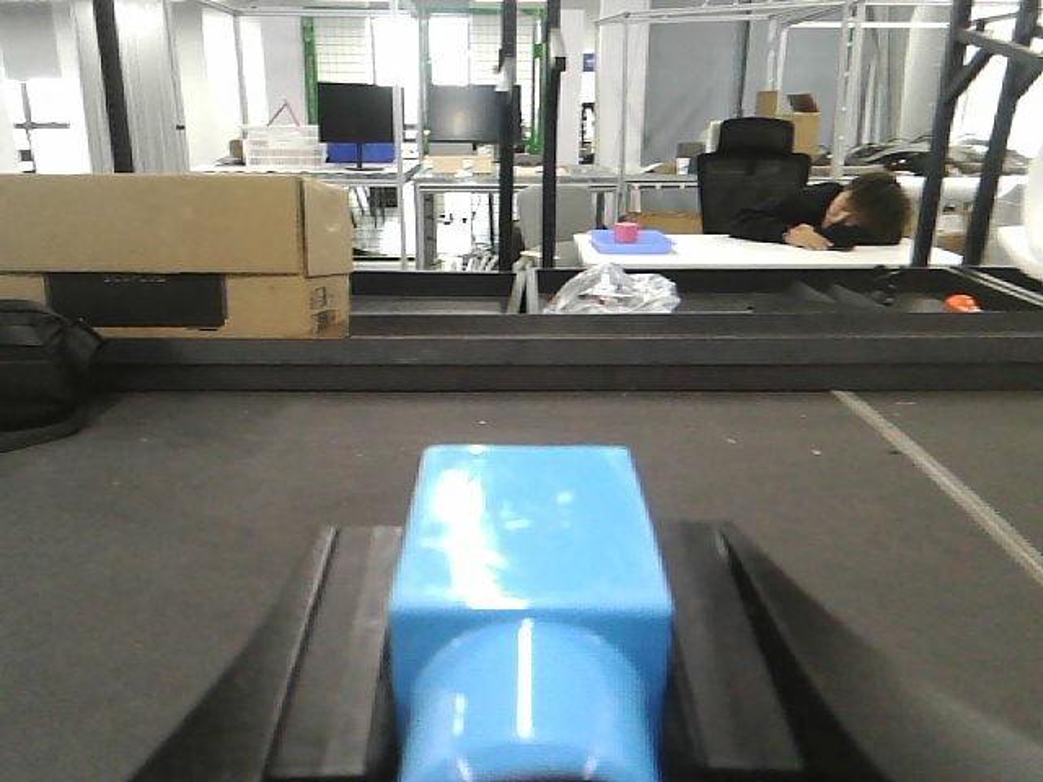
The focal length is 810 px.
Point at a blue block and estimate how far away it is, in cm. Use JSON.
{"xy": [533, 606], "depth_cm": 7.9}
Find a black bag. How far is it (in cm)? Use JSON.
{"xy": [49, 351], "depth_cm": 97.4}
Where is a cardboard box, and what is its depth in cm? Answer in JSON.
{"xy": [233, 224], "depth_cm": 106.0}
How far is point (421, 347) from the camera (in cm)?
107.6
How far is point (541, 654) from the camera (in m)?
0.076
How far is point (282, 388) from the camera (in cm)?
110.3
